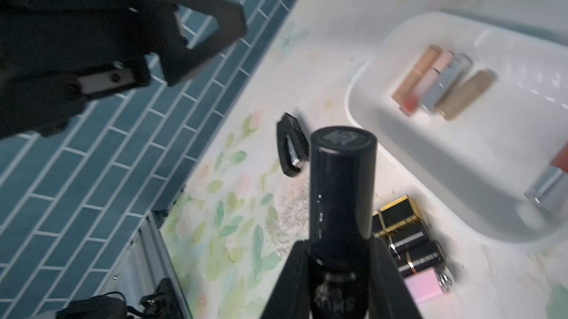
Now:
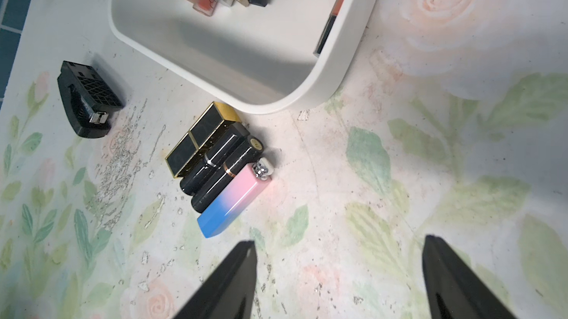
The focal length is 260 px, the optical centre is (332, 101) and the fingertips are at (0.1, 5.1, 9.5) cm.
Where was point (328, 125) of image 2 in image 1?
[525, 267]
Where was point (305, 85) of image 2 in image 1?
[534, 242]
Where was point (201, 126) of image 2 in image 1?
[392, 212]
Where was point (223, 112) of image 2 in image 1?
[413, 208]
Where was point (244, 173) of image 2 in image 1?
[428, 275]
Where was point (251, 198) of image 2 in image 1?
[426, 300]
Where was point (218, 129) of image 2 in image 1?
[409, 223]
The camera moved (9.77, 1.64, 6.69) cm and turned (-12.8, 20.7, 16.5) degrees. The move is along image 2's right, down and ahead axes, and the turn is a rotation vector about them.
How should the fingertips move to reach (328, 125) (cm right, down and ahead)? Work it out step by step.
Same point in image 1: (525, 267)
Lens distortion: small
Without the rotation = (525, 267) rotated by (12.8, -20.7, -16.5) degrees = (419, 141)
Disparity in x = 419 - 328 = 91 px
Pixels from centre = 419 - 332 = 87 px
Depth = (focal length * move right - pixels from centre * move ahead) / disparity = (260 * 9.77 - 87 * 6.69) / 91 = (2540.2 - 582.03) / 91 = 1958.17 / 91 = 21.5 cm
Right of the camera ≈ -0.3 cm
Down from the camera ≈ 1.8 cm
From the fingertips = (right, down, depth) - fingertips = (-0.3, 1.8, 21.5) - (0.1, 5.1, 9.5) = (-0.4, -3.3, 12.0) cm
Between the fingers? no
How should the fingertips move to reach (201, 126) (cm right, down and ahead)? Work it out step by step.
Same point in image 1: (392, 212)
Lens distortion: small
Without the rotation = (392, 212) rotated by (12.8, -20.7, -16.5) degrees = (315, 140)
Disparity in x = 315 - 201 = 114 px
Pixels from centre = 315 - 332 = -17 px
Depth = (focal length * move right - pixels from centre * move ahead) / disparity = (260 * 9.77 - (-17) * 6.69) / 114 = (2540.2 - (-113.73)) / 114 = 2653.93 / 114 = 23.3 cm
Right of the camera = (x - centre x) * depth / focal length = (201 - 332) * 23.3 / 260 = -11.7 cm
Down from the camera = (y - centre y) * depth / focal length = (126 - 101) * 23.3 / 260 = 2.2 cm
From the fingertips = (right, down, depth) - fingertips = (-11.7, 2.2, 23.3) - (0.1, 5.1, 9.5) = (-11.8, -2.9, 13.8) cm
Between the fingers? no
